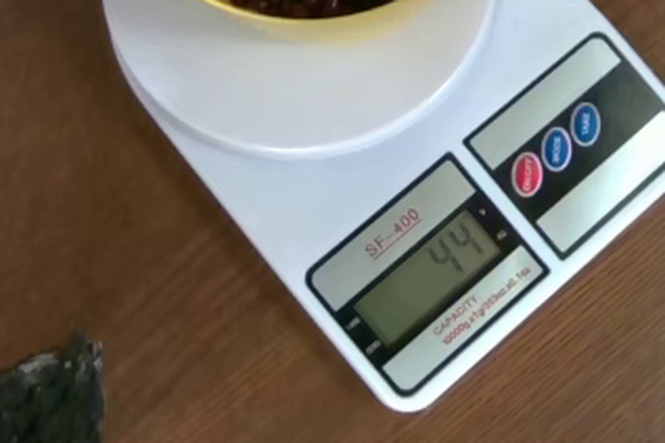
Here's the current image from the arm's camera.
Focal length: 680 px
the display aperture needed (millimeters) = 20
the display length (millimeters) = 51
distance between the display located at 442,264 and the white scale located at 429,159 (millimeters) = 37
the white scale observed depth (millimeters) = 243
